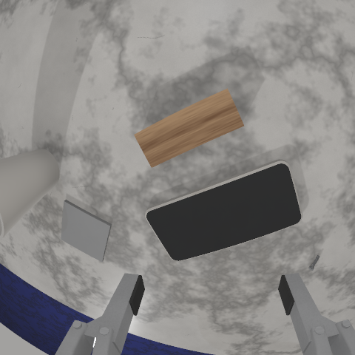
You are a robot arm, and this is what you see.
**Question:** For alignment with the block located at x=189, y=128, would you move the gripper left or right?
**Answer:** left

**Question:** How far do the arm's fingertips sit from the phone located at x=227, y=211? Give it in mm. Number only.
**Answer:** 92

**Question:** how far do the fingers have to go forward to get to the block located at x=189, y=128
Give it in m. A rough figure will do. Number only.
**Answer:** 0.08

